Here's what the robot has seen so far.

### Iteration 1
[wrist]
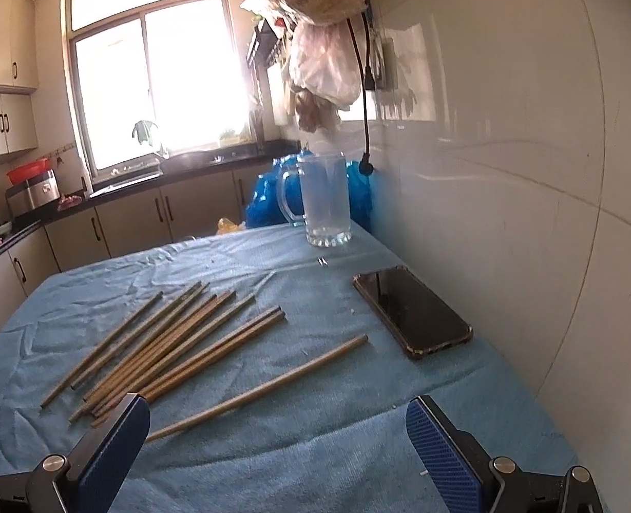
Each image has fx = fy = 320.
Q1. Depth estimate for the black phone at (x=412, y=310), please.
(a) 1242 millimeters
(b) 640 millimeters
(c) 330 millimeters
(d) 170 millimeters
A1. c

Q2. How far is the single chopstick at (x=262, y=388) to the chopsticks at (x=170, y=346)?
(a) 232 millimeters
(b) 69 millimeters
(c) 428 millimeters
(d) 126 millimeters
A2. d

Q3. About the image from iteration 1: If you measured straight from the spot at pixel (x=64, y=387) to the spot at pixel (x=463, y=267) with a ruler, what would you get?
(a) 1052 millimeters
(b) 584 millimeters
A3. b

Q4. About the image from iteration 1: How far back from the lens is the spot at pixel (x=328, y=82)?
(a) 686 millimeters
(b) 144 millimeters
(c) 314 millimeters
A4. a


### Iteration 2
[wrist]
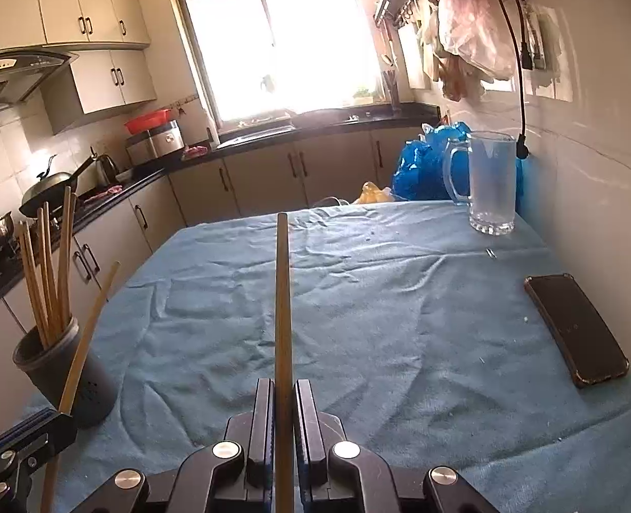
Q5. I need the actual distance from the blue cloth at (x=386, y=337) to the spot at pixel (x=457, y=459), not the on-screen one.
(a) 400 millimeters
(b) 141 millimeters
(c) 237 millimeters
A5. b

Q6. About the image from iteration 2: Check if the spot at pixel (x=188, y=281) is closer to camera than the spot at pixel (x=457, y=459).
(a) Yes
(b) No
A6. b

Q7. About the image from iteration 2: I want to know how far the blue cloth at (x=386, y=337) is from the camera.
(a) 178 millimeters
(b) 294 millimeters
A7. b

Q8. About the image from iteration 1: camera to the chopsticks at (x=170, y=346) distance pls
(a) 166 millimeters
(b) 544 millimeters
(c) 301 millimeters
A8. c

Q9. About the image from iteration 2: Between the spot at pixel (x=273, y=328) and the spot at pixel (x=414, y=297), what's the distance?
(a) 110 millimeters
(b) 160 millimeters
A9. b

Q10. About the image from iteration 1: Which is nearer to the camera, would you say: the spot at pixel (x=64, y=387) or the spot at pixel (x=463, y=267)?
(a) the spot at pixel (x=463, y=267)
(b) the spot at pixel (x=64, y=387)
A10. b

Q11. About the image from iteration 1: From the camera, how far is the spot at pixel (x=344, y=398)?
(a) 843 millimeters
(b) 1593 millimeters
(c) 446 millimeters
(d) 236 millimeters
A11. d

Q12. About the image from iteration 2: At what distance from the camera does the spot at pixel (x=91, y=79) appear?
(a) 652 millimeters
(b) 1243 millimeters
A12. b

